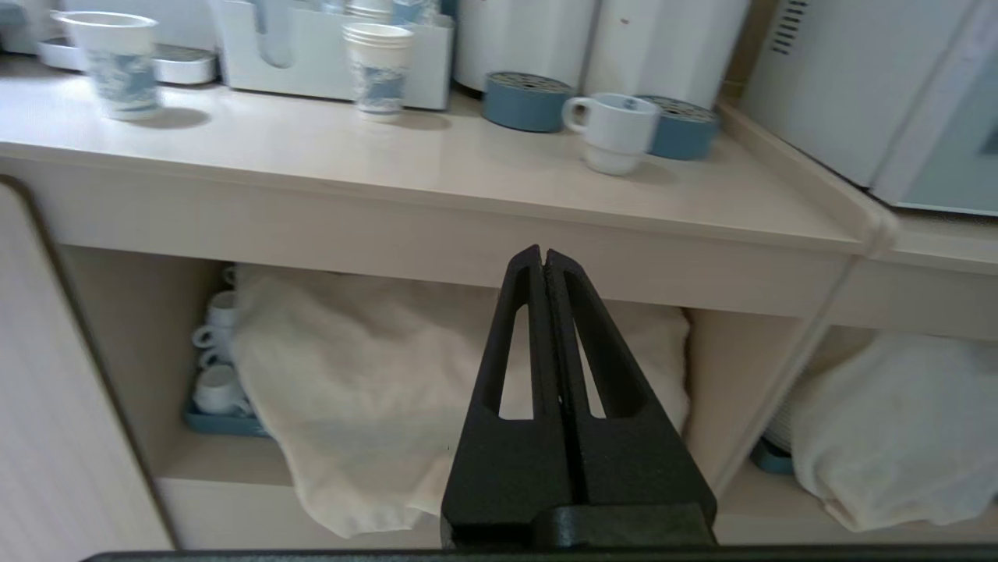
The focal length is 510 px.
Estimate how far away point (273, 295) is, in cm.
77.7
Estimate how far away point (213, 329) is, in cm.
78.8
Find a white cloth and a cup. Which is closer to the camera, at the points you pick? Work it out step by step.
White cloth: at (359, 346), depth ≈ 75.6 cm
Cup: at (621, 115), depth ≈ 53.6 cm
Comparison: 53.6 < 75.6
Closer: cup
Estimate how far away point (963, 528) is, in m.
0.865
